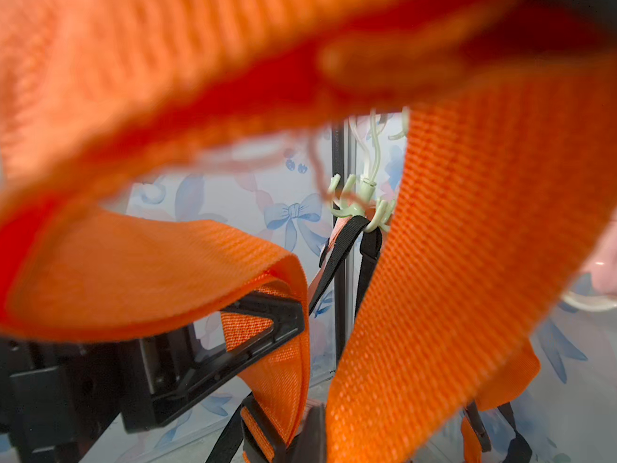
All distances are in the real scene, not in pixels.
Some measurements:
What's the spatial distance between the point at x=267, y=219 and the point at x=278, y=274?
That's roughly 523mm.
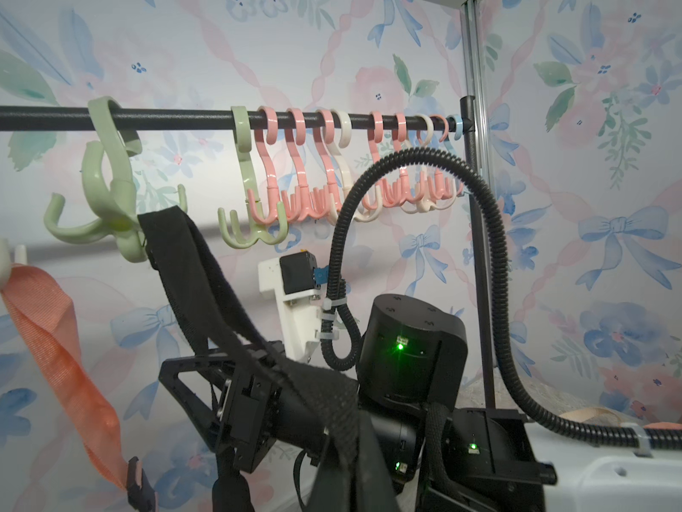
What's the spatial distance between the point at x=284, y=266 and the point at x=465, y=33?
That's roughly 860mm.
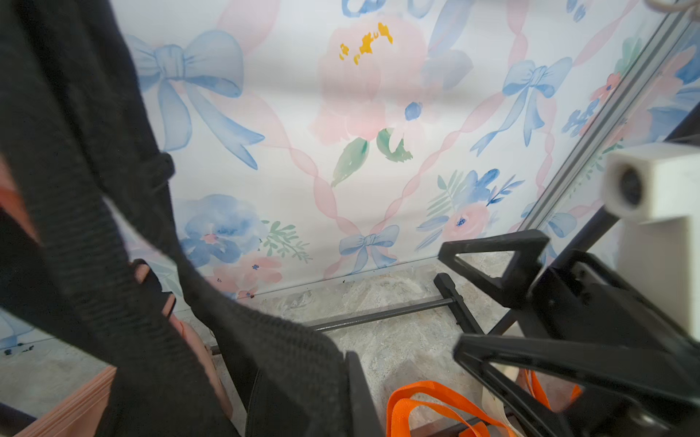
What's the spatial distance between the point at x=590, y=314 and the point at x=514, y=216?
That's roughly 618mm.
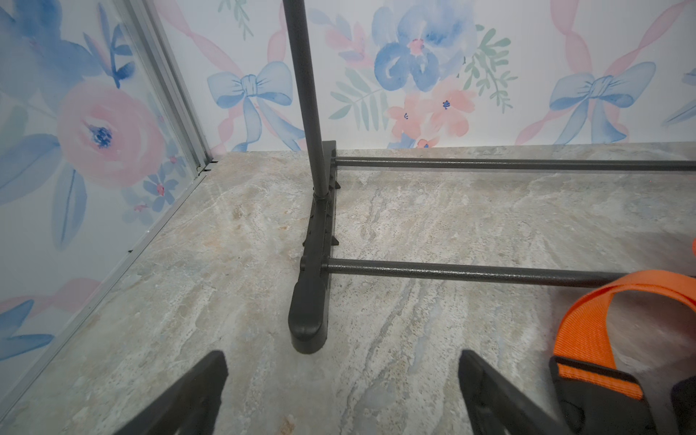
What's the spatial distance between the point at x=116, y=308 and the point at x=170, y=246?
That's roughly 72mm.
